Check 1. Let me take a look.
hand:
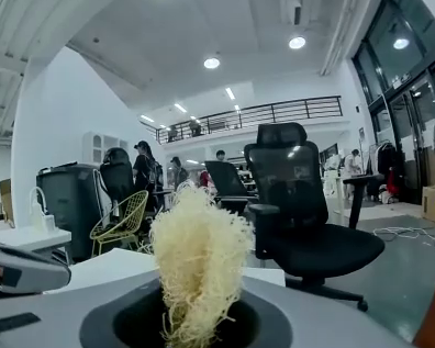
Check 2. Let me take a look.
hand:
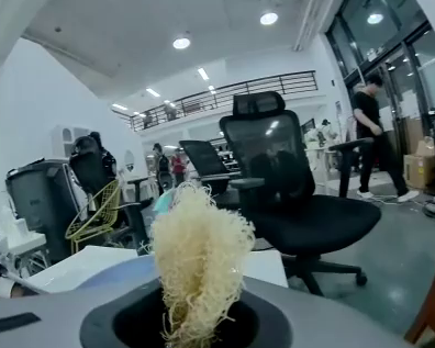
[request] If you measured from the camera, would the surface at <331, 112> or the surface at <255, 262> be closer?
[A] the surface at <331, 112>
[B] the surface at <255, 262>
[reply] [B] the surface at <255, 262>
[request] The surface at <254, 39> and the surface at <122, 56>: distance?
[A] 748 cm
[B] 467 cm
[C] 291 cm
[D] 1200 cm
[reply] [B] 467 cm
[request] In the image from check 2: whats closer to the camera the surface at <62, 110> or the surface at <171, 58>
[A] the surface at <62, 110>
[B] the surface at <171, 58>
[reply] [A] the surface at <62, 110>
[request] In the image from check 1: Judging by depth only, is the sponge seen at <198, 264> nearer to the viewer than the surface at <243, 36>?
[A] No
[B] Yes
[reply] [B] Yes
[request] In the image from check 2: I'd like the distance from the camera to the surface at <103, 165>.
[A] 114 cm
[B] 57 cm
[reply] [A] 114 cm
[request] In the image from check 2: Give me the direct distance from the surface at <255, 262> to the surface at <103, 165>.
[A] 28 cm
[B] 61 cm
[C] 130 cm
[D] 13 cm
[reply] [C] 130 cm
